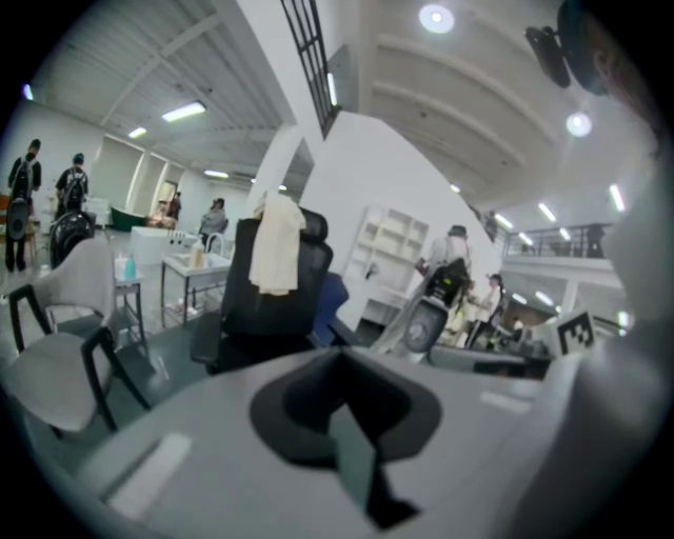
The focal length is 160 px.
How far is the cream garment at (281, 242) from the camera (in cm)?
73.6
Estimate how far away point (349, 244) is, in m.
2.48
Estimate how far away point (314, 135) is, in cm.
196.6
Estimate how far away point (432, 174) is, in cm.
233.3
